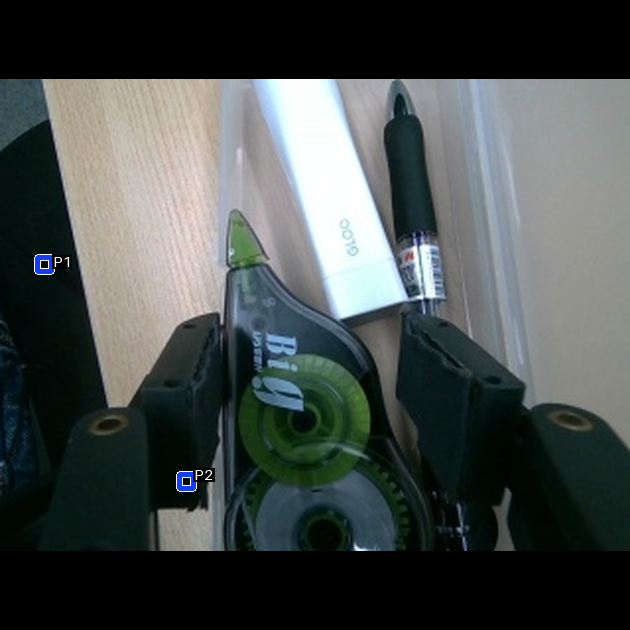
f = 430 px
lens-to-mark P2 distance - 2.7 inches
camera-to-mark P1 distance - 8.5 inches
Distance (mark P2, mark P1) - 7.9 inches
